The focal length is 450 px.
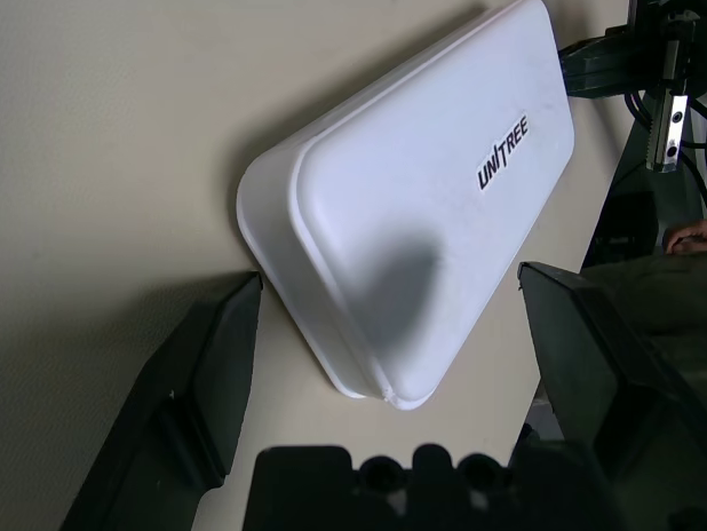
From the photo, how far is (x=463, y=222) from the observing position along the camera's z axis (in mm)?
159

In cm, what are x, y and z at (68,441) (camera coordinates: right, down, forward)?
(-6.2, 3.8, 9.8)

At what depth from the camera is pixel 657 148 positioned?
0.288 meters

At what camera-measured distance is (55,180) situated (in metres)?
0.094

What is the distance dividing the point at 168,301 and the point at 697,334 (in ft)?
2.728

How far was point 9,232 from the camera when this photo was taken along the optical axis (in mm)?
89

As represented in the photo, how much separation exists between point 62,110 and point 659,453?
130mm

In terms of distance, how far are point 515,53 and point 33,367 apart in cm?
20.0

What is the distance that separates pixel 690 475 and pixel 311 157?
0.094 m

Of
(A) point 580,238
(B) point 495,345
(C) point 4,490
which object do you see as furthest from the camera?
(A) point 580,238

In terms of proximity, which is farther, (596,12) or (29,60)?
(596,12)

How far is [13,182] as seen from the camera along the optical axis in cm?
8.9

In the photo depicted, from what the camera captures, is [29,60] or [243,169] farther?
[243,169]

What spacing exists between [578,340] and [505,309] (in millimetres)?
156

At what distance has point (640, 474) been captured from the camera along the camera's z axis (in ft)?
0.252

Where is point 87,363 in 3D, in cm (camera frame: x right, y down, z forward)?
(-5.9, 2.2, 10.0)

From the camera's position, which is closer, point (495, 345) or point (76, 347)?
point (76, 347)

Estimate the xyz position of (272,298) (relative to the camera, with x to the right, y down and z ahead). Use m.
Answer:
(-0.024, 0.010, 0.138)

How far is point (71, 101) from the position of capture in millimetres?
96

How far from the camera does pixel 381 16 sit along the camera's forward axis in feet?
0.563

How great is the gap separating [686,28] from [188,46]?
0.292 meters

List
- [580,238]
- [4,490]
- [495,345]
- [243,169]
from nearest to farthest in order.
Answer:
[4,490], [243,169], [495,345], [580,238]

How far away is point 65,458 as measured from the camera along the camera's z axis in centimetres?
9.7
